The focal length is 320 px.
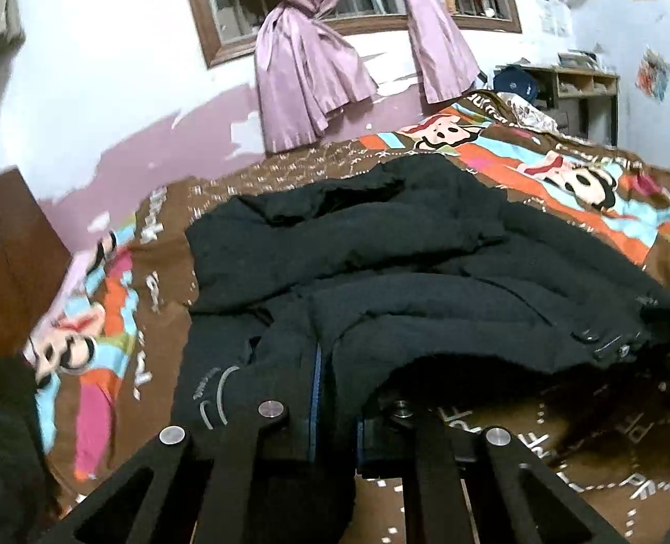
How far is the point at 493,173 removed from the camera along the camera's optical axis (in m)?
0.575

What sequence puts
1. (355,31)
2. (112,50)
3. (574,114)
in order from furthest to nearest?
1. (574,114)
2. (355,31)
3. (112,50)

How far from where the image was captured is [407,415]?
0.075m

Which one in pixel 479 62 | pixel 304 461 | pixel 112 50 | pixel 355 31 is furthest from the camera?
pixel 479 62

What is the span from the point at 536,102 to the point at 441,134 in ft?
2.206

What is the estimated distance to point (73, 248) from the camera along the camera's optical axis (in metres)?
1.011

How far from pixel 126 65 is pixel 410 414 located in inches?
52.10

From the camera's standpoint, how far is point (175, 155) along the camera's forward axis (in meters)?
1.041

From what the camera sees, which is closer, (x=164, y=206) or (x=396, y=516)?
(x=396, y=516)

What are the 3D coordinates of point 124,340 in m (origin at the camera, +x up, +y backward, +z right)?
(-0.134, -0.501, -0.399)

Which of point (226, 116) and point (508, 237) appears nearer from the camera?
point (508, 237)

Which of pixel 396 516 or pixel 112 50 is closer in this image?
pixel 396 516

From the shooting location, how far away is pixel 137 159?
3.237ft

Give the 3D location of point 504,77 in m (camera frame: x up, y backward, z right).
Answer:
(0.993, -1.242, 0.879)

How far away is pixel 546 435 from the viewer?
7.51 inches

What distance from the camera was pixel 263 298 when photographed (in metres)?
0.379

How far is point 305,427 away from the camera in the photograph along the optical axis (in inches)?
2.84

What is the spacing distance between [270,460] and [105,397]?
47.4 cm

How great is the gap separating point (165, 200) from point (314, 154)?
53.0 centimetres

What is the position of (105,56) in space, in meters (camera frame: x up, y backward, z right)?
(0.789, -0.732, -0.847)

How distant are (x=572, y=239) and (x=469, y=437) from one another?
0.354m

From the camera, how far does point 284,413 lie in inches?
2.93

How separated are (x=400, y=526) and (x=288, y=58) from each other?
1254mm
